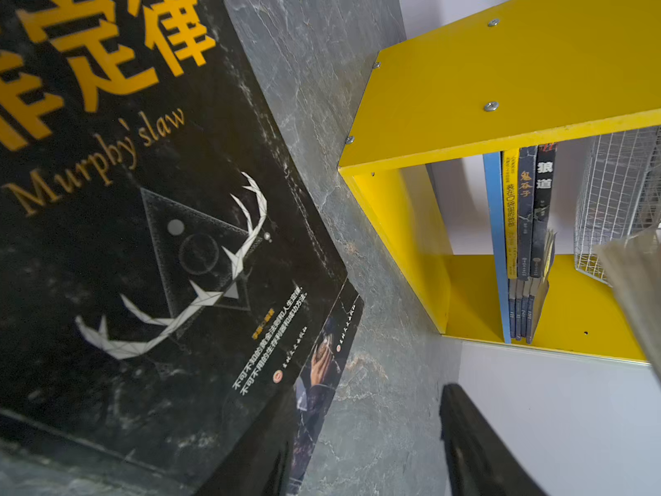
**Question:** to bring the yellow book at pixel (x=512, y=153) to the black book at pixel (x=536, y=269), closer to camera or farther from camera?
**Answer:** Farther

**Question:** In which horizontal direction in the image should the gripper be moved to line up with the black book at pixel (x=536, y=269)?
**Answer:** Right

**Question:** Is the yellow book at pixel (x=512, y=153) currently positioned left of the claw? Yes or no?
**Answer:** No

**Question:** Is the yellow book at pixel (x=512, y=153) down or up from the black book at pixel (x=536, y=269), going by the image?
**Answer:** Up

